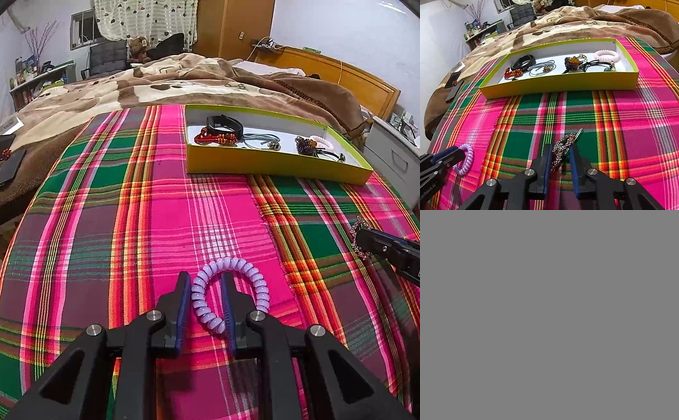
In this image, the depth of the yellow box at pixel column 560, row 83 is roughly 18.3 cm.
The distance from the camera to the surface at column 508, row 131 is 16.8 cm.
Seen from the camera, the plaid cloth at pixel column 632, row 126 lies at a depth of 12.3 cm.
The direct distance between the surface at column 517, row 172 and the yellow box at pixel column 560, row 83 works out to 13.3 cm.
